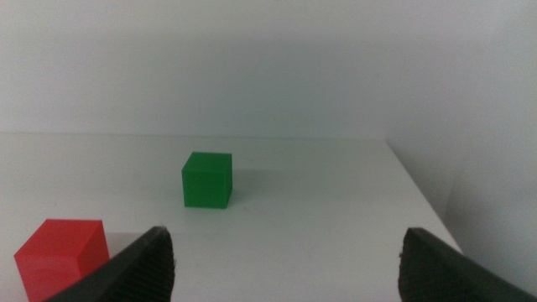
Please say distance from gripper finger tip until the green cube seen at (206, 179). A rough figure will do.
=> 35 centimeters
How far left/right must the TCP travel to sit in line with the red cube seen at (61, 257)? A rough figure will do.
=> 18 centimeters left
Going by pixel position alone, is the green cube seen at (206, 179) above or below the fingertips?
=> above
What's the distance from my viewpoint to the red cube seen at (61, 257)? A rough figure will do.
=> 31 centimeters
